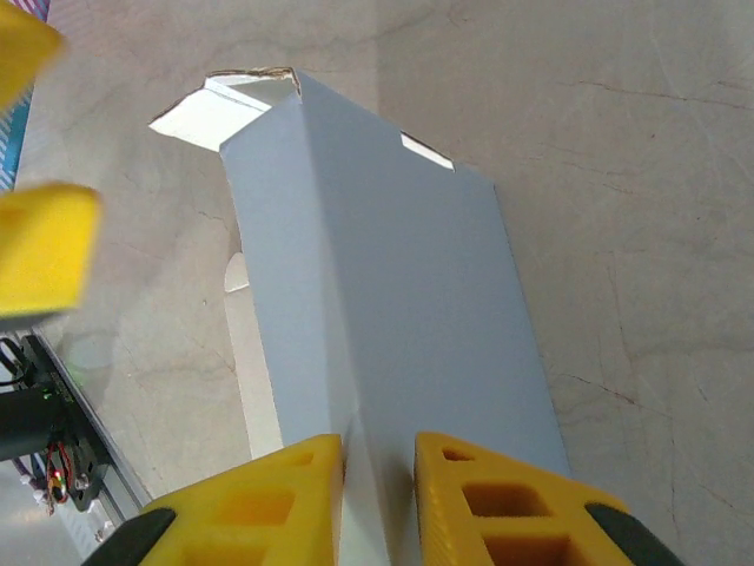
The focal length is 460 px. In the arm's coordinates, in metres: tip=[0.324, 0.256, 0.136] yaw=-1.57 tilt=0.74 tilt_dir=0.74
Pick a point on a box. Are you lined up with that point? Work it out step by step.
Box: pixel (377, 270)
Where the gripper would land, going straight down: (379, 459)
Gap right in the picture ≈ -0.007 m
Gap up in the picture ≈ 0.039 m
Picture right, in the arm's axes = (cos(yaw), sin(yaw)) = (cos(-1.57), sin(-1.57)) = (0.001, -1.000)
Picture up, in the arm's axes = (-sin(yaw), cos(yaw)) = (1.000, 0.001)
Move = gap right × picture right + gap up × picture up = -0.007 × (0.001, -1.000) + 0.039 × (1.000, 0.001) = (0.039, 0.007) m
Goal = tip + move = (0.324, 0.256) + (0.039, 0.007) = (0.363, 0.263) m
Length of the move = √(0.039² + 0.007²) = 0.040 m
Lined up (within 0.02 m)? 0.040 ≥ 0.02, so no
